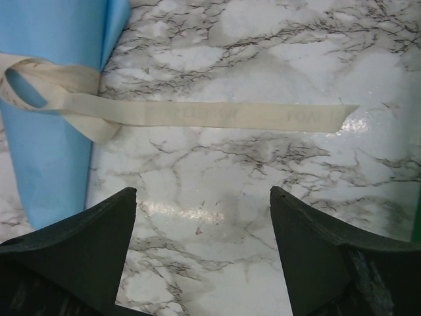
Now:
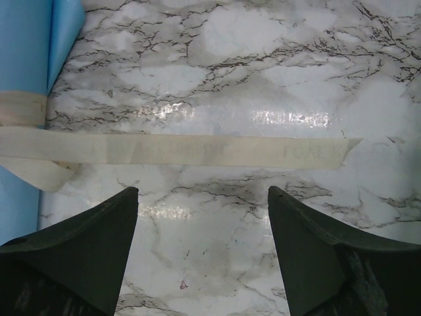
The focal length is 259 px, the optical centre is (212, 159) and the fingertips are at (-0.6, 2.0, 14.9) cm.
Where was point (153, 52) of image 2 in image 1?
[181, 37]
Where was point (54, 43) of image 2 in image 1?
[107, 32]
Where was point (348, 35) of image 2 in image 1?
[345, 14]
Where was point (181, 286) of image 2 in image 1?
[196, 231]
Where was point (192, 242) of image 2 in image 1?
[207, 194]
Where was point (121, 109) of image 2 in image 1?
[154, 83]
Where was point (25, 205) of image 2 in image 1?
[80, 154]
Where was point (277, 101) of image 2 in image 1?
[281, 73]
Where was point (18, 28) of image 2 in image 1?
[83, 21]
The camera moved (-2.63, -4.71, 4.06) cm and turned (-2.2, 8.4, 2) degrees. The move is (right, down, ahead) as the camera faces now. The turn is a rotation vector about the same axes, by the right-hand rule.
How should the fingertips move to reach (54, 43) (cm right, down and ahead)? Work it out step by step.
Same point in image 1: (107, 32)
Lens distortion: small
Without the rotation = (107, 32) rotated by (2.2, -8.4, -2) degrees = (52, 14)
Shift in y = 14 − 43 = -29 px
Pixels from centre = 14 − 159 = -145 px
Depth = (focal length × move down − pixels from centre × move ahead) ÷ shift = (259 × (-4.71) − (-145) × 4.06) ÷ (-29) = (-1219.89 − (-588.7)) ÷ (-29) = -631.19 ÷ (-29) = 21.8 cm
Right of the camera ≈ -13.4 cm
Down from the camera ≈ -9.9 cm
Offset = (right, down, depth) − fingertips = (-13.4, -9.9, 21.8) − (-0.6, 2.0, 14.9) = (-12.8, -11.9, 6.9) cm
If I closed now, would that point be between the fingertips? no
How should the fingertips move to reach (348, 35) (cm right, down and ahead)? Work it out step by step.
Same point in image 1: (345, 14)
Lens distortion: small
Without the rotation = (345, 14) rotated by (2.2, -8.4, -2) degrees = (297, 6)
Shift in x = 297 − 348 = -51 px
Pixels from centre = 297 − 212 = 85 px
Depth = (focal length × move right − pixels from centre × move ahead) ÷ shift = (259 × (-2.63) − 85 × 4.06) ÷ (-51) = (-681.17 − 345.1) ÷ (-51) = -1026.27 ÷ (-51) = 20.1 cm
Right of the camera ≈ 10.7 cm
Down from the camera ≈ -9.8 cm
Offset = (right, down, depth) − fingertips = (10.7, -9.8, 20.1) − (-0.6, 2.0, 14.9) = (11.3, -11.8, 5.2) cm
If I closed now, would that point be between the fingertips? no
